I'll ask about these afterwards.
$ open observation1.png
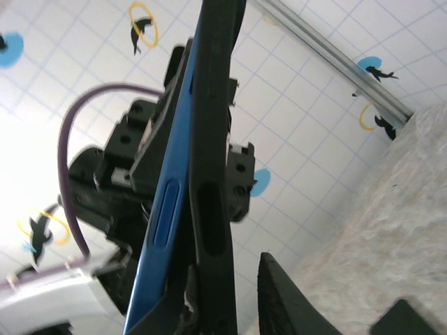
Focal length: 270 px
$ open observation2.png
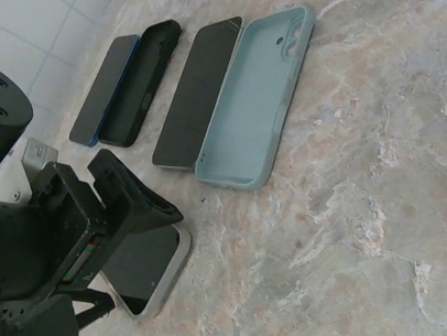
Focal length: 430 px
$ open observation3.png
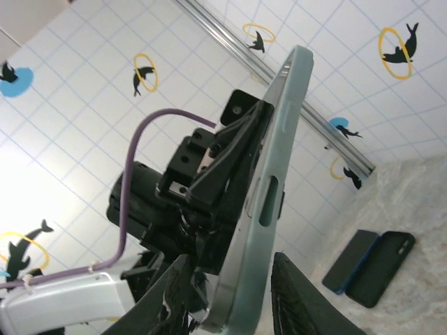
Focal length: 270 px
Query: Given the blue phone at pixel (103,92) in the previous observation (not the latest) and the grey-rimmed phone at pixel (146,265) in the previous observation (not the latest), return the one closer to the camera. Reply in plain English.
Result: Looking at the blue phone at pixel (103,92) in the previous observation (not the latest) and the grey-rimmed phone at pixel (146,265) in the previous observation (not the latest), the camera sits closer to the grey-rimmed phone.
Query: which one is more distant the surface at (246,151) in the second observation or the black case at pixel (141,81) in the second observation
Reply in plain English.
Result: Of the surface at (246,151) in the second observation and the black case at pixel (141,81) in the second observation, the more remote from the camera is the black case at pixel (141,81) in the second observation.
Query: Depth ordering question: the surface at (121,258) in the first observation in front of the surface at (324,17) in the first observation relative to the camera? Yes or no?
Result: Yes.
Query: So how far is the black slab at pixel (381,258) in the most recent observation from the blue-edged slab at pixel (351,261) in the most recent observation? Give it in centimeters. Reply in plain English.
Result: A straight line from the black slab at pixel (381,258) in the most recent observation to the blue-edged slab at pixel (351,261) in the most recent observation would be 6.7 cm long.
